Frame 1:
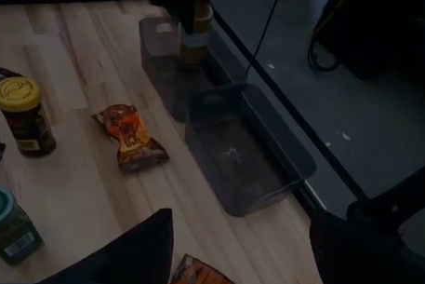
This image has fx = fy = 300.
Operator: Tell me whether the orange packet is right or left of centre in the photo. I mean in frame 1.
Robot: left
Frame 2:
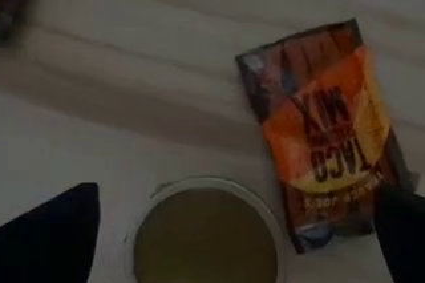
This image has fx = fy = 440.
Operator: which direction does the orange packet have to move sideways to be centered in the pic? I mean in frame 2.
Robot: left
